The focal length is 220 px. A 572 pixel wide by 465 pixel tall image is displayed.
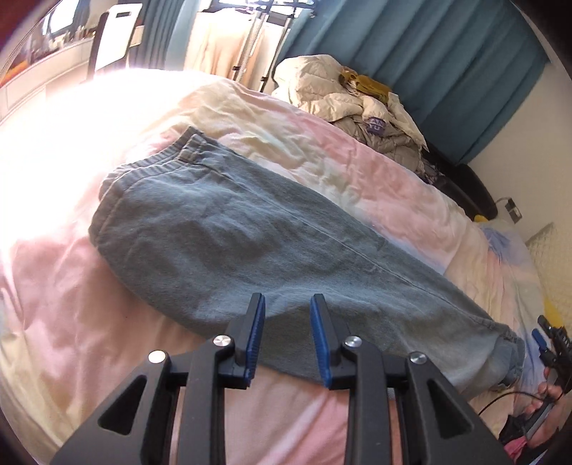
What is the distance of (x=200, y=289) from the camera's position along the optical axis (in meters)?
0.163

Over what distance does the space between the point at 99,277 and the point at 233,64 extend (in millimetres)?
1277

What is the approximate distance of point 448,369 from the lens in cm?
24.6

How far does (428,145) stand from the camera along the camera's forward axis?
4.282ft

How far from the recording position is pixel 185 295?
15.4cm

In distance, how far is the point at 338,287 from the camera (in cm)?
24.3

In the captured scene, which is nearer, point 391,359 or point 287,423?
point 391,359

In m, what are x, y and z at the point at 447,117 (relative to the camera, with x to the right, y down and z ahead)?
(1.204, -0.945, 1.091)

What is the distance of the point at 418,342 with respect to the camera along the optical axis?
9.80 inches

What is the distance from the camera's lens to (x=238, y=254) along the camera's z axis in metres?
0.199

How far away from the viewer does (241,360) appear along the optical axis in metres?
0.072

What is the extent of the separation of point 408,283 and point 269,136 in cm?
33.9

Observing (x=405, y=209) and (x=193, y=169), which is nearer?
(x=193, y=169)

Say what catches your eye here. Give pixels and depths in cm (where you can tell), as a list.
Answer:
- pastel bed cover (357, 167): 43.0 cm
- white chair (110, 36)
- clothes stand (250, 36)

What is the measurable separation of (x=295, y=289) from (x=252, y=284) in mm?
45

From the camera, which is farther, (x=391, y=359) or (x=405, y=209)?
(x=405, y=209)

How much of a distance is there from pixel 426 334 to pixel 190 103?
54.5cm

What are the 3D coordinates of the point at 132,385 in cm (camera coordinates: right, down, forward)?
(-5.3, 4.9, 5.0)
